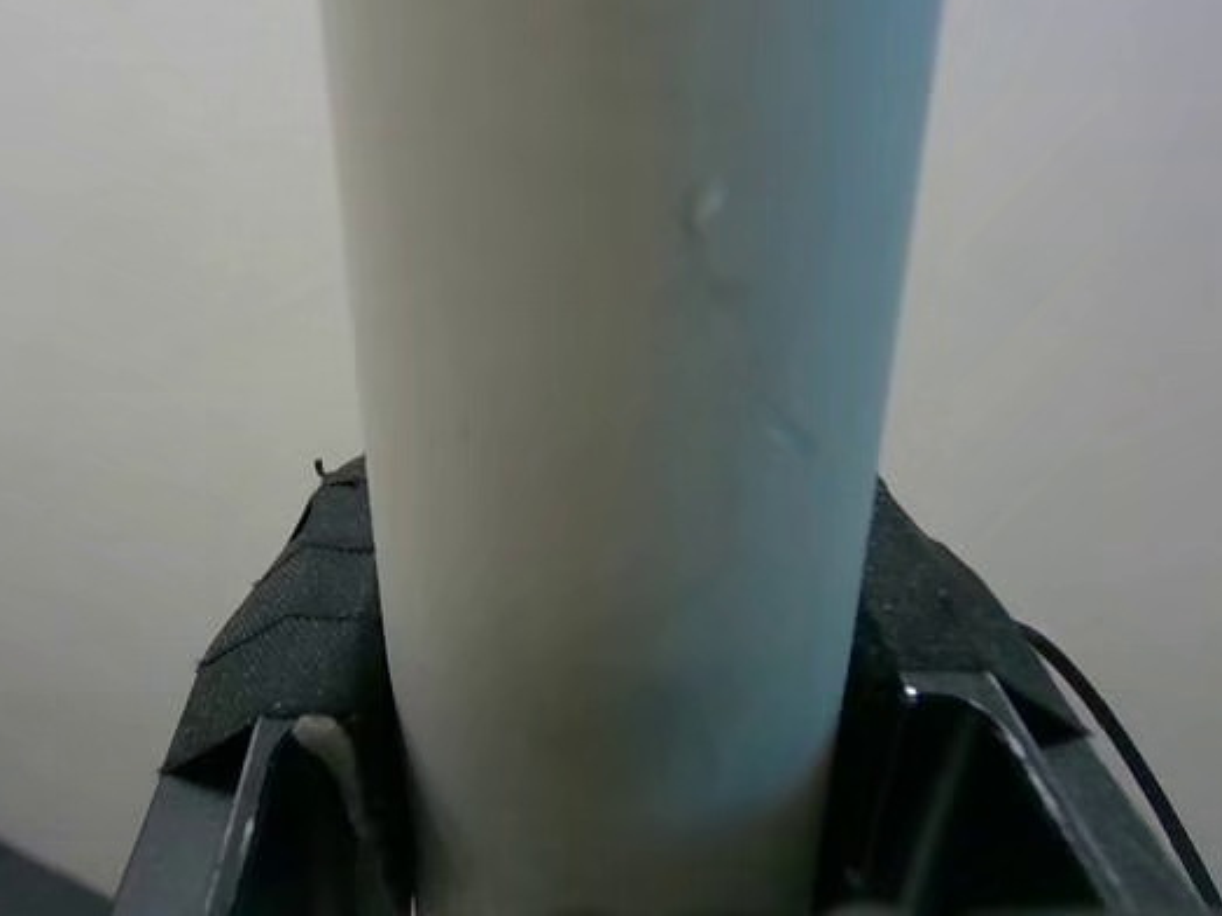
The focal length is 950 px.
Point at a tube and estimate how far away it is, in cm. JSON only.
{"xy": [632, 356], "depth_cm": 5.4}
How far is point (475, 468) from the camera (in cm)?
5.6
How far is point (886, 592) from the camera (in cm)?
6.8
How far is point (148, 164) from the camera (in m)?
0.400
